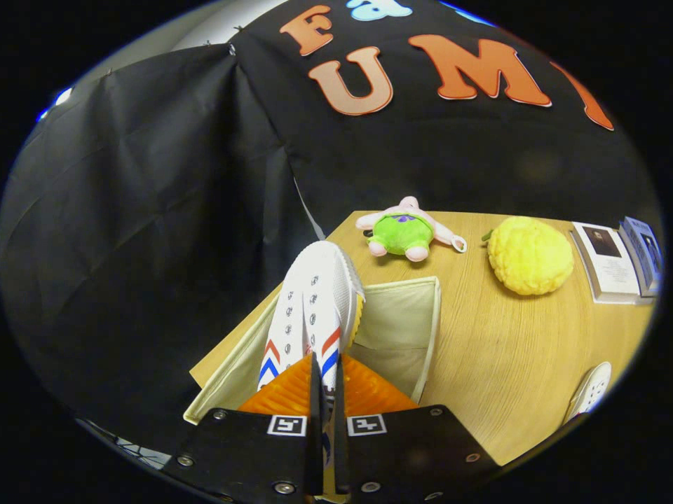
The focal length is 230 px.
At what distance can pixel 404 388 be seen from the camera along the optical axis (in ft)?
0.763

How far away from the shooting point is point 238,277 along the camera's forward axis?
2.854 feet

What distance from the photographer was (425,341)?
257mm

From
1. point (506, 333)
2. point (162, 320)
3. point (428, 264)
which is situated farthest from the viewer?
point (162, 320)

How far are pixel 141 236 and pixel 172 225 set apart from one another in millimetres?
124

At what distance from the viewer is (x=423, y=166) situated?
0.679 meters

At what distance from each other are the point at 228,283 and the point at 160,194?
0.480m

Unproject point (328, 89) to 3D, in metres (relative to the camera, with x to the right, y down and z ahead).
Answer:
(-0.022, -0.690, 0.643)

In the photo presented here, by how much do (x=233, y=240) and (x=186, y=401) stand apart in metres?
0.904

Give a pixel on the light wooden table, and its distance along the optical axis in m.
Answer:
(504,364), 0.223 m

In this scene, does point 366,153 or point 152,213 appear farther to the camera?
point 366,153

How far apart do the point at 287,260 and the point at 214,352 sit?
69.1 centimetres

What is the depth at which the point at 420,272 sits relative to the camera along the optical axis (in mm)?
453

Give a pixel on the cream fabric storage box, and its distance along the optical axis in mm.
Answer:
(406,315), 240 mm

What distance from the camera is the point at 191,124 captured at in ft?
2.004

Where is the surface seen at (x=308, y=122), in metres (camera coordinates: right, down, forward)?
(-0.104, -0.592, 0.774)

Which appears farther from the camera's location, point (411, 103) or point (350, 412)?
point (411, 103)

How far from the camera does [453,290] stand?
0.382 metres

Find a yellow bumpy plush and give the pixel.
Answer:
(528, 255)

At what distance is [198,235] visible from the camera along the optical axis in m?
0.730
